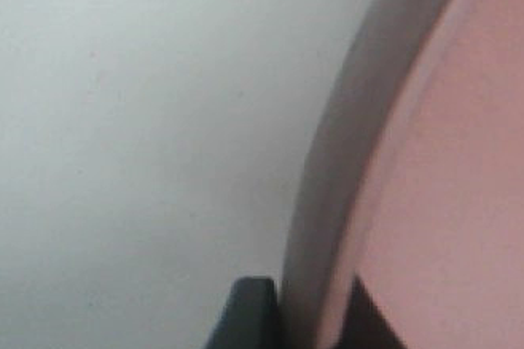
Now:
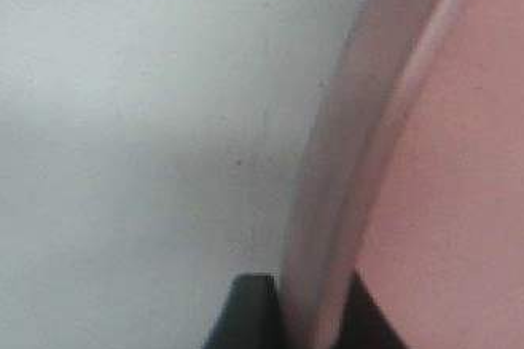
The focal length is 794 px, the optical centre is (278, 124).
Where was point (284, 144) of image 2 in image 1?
out of view
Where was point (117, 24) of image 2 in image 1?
out of view
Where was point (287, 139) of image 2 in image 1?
out of view
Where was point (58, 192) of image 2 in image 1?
out of view
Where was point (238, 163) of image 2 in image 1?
out of view
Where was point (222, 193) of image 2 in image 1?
out of view
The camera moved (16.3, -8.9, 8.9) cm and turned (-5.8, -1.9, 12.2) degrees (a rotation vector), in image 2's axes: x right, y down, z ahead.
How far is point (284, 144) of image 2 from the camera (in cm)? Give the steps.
Same point in image 1: out of view, so can't triangulate
Depth by eye ~ 21.0 cm
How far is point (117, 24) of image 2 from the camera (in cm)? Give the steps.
Same point in image 1: out of view, so can't triangulate
Depth by eye ~ 18.4 cm
